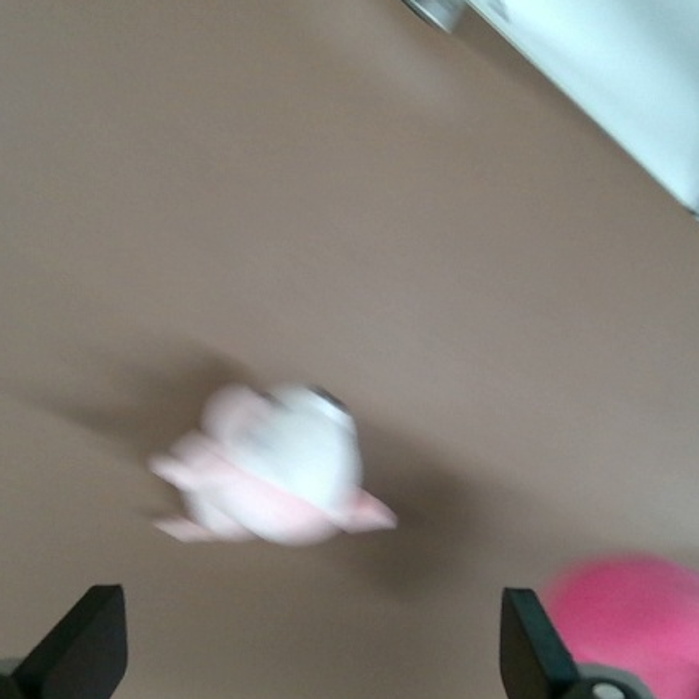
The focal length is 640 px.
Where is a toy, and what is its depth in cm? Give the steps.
Location: (269, 471)
Opposite edges: (273, 391), (273, 542)
Size in the image = 542 - 391 = 151 px
Physical size ≈ 10.6 cm
Depth = focal length * physical size / size in the image = 640 * 10.6 / 151 = 44.9 cm
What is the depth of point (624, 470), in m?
0.754
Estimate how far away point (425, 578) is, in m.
0.678
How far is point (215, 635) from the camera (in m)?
0.602
